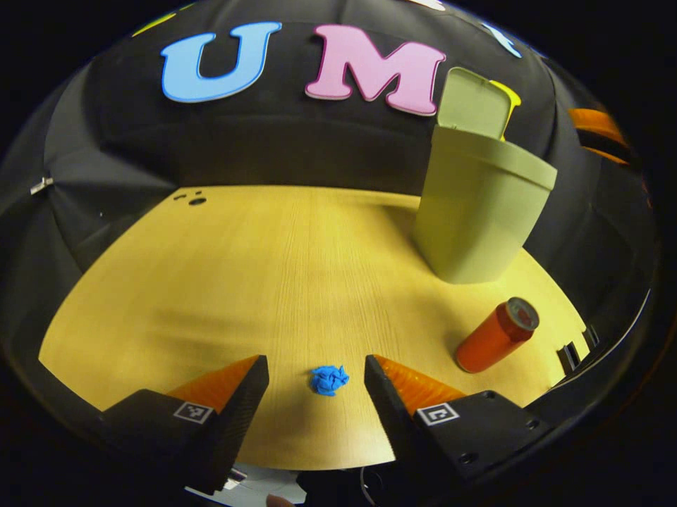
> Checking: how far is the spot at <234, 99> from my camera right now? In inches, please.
15 inches
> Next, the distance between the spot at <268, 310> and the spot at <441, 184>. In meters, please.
0.37 meters
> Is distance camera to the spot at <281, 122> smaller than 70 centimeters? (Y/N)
Y
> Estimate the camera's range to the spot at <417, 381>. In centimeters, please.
10 centimeters
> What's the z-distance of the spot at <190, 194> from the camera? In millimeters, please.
542 millimeters
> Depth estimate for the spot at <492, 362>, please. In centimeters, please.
19 centimeters
